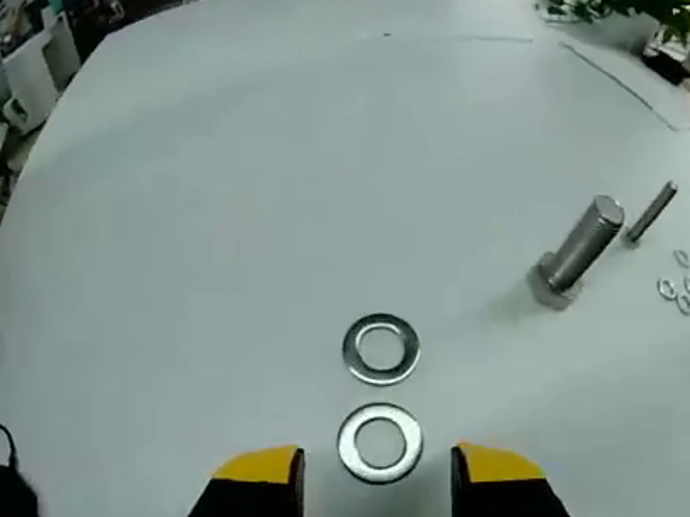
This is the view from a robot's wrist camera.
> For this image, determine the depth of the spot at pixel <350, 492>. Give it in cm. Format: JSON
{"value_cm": 12.5}
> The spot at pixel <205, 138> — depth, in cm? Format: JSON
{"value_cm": 26.7}
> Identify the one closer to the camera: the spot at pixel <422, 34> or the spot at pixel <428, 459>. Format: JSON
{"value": "spot at pixel <428, 459>"}
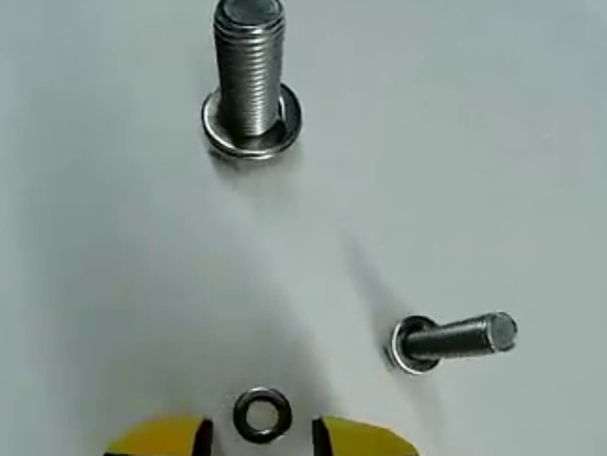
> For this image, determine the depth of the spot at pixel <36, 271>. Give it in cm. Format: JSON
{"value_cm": 12.5}
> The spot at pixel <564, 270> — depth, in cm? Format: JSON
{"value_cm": 15.4}
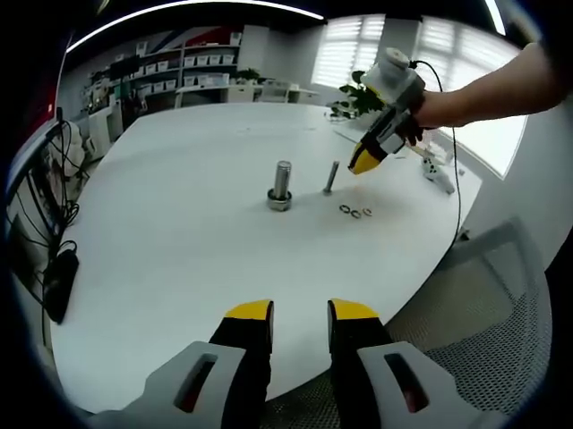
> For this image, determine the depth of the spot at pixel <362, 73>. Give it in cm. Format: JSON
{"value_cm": 72.7}
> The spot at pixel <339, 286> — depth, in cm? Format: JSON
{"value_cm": 19.6}
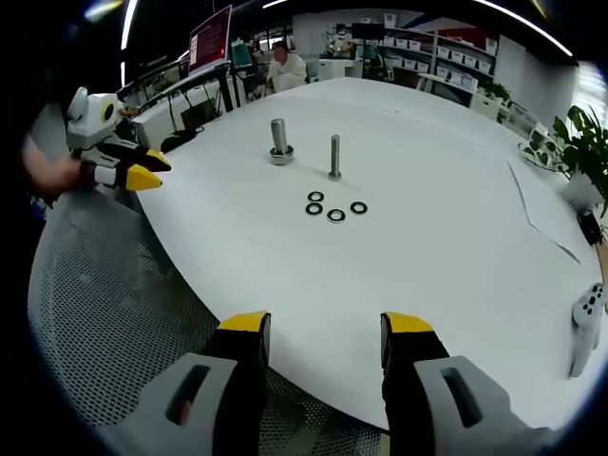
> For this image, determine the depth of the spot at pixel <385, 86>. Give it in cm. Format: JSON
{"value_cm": 73.3}
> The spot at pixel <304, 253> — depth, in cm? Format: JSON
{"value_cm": 18.7}
